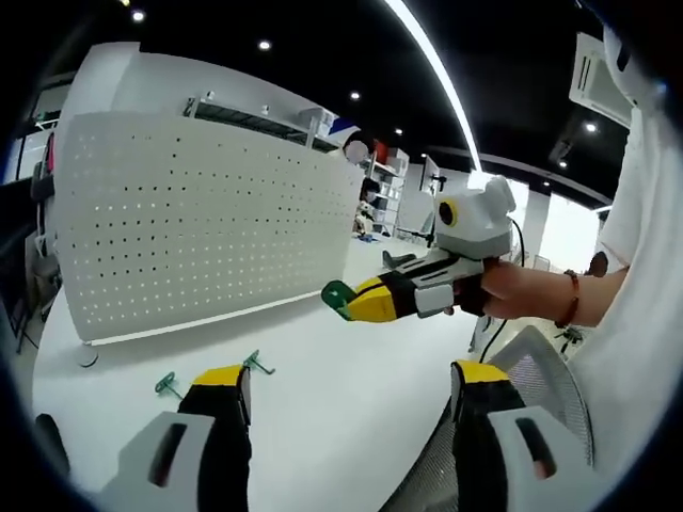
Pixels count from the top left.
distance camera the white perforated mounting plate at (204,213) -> The white perforated mounting plate at (204,213) lies at roughly 0.319 m from the camera.
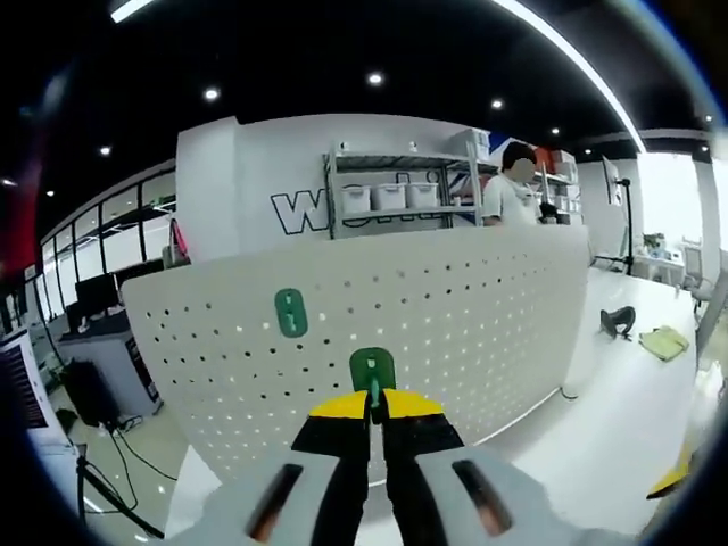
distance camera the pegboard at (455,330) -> The pegboard at (455,330) lies at roughly 0.252 m from the camera.
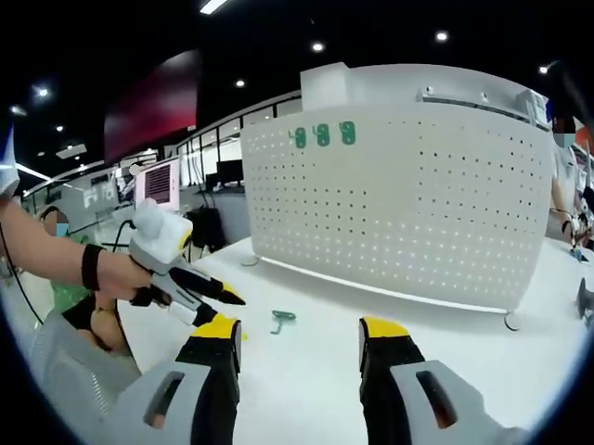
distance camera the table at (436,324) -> The table at (436,324) lies at roughly 0.257 m from the camera.
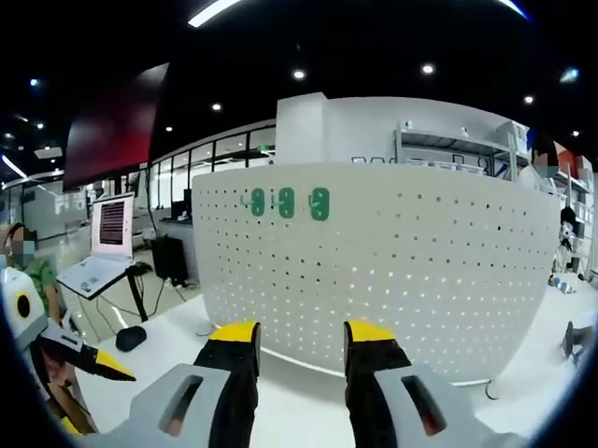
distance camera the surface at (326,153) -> The surface at (326,153) lies at roughly 2.547 m from the camera.
